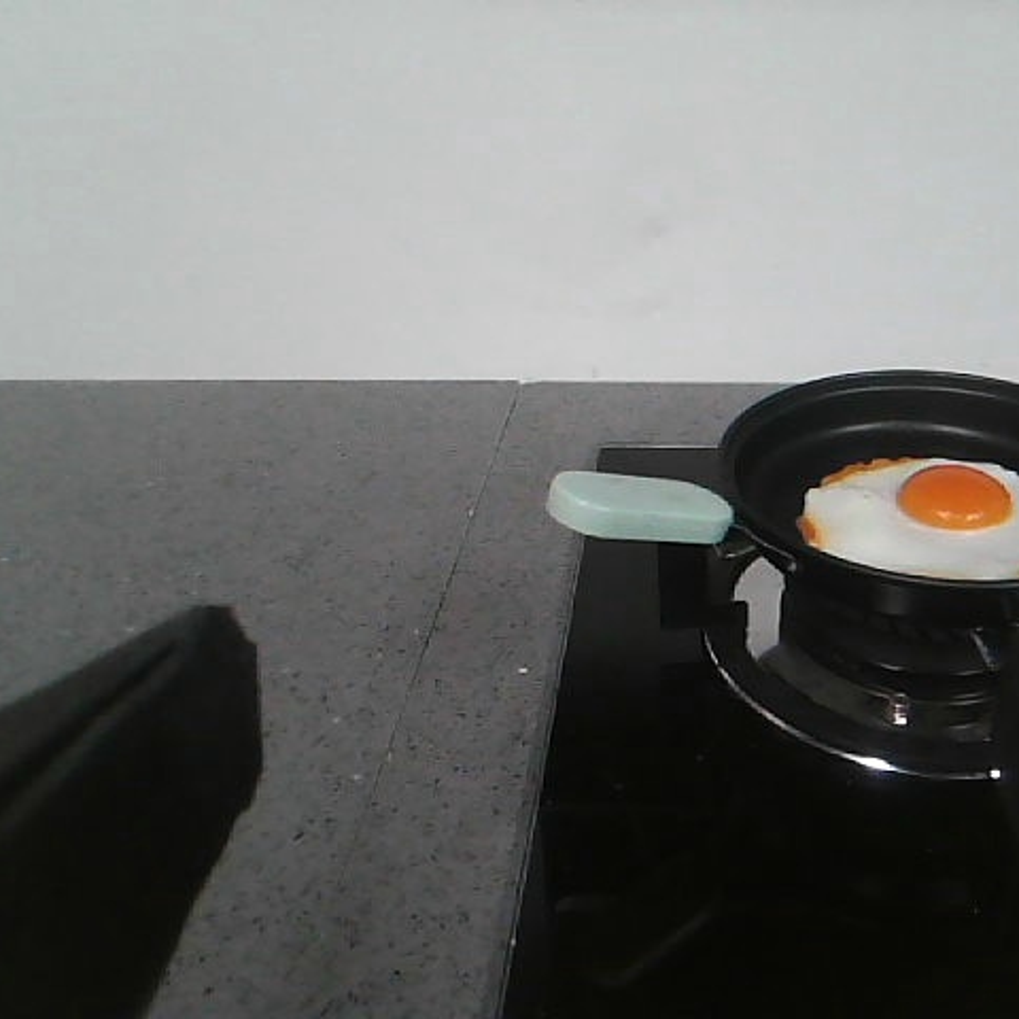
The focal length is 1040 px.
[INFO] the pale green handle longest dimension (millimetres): 62
